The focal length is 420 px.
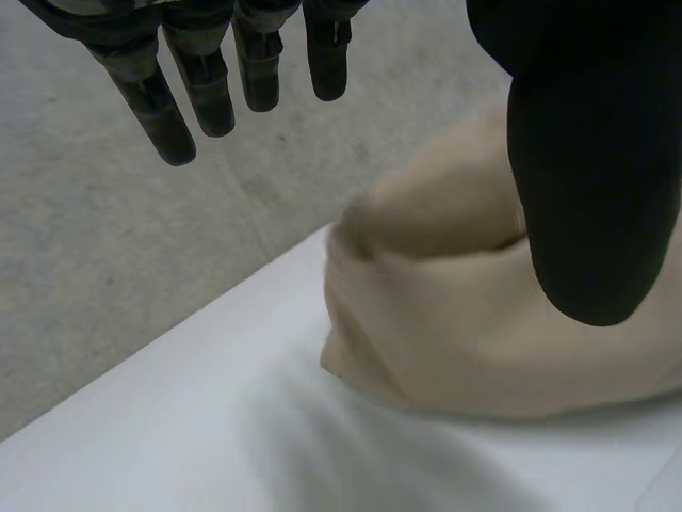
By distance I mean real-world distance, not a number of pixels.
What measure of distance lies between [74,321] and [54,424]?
0.404 feet

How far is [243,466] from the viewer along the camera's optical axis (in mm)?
329

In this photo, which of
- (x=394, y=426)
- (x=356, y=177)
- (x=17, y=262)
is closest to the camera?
(x=394, y=426)

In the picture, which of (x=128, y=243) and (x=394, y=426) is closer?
(x=394, y=426)

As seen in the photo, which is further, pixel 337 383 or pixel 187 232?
pixel 187 232

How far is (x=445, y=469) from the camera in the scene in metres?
0.271

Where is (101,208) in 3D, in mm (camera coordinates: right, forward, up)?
(-308, 533, 66)

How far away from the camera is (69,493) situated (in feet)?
1.240

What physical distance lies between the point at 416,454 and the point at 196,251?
0.426 m

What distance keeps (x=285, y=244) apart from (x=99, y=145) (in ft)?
0.916

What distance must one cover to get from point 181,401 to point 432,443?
270 millimetres

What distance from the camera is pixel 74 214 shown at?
520 mm

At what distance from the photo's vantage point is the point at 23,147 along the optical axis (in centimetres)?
48.9

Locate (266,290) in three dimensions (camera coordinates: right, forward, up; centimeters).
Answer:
(-10.1, 56.6, -4.2)

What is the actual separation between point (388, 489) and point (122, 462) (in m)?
0.264

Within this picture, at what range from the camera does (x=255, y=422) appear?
36.6cm

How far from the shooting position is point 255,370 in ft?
1.412

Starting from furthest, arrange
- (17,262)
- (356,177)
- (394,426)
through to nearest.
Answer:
(356,177) > (17,262) > (394,426)

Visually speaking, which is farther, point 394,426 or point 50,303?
point 50,303

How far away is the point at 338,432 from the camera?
12.84 inches

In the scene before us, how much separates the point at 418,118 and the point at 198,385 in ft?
1.832

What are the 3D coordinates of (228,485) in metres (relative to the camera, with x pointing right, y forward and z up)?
(-0.087, 0.318, -0.173)

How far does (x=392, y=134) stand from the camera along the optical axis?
2.344 feet
